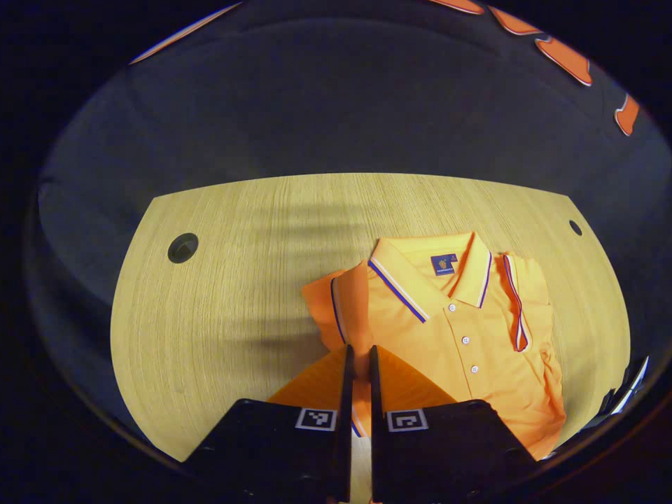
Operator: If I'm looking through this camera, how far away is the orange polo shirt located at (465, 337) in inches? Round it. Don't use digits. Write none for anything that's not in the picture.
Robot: eight inches
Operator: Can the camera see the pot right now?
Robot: no
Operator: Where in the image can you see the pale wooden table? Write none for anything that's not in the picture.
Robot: (234, 279)
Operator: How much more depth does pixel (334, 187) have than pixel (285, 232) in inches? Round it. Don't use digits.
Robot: two inches
